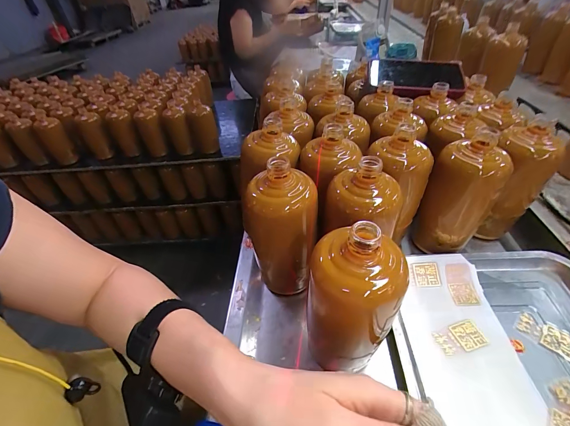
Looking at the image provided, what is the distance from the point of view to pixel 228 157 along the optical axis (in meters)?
1.067

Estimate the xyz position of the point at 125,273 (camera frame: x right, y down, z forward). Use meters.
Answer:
(-0.169, 0.064, 0.307)

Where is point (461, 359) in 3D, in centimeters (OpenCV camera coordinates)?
(20.2, 16.8, 32.9)

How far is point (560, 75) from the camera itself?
0.909m

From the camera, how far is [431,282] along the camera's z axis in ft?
1.310

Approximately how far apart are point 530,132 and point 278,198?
1.195 feet

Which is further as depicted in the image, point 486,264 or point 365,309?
point 486,264

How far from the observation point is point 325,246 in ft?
0.839

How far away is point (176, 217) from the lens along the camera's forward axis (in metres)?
1.268

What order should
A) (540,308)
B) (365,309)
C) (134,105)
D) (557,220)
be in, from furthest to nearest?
1. (134,105)
2. (557,220)
3. (540,308)
4. (365,309)

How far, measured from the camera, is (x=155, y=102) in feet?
3.625

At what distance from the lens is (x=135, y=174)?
1.147 metres

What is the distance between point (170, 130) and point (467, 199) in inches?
38.17

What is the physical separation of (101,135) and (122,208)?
12.19 inches

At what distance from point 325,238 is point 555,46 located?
1140 mm

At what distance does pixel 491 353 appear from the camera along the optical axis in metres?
0.331

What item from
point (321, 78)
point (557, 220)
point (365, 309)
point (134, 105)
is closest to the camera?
point (365, 309)

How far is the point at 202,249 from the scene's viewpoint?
4.447ft

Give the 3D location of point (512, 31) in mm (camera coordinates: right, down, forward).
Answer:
(575, -461, 728)

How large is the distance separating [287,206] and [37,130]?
1338 mm

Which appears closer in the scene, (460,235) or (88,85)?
(460,235)

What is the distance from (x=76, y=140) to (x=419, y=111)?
48.63 inches
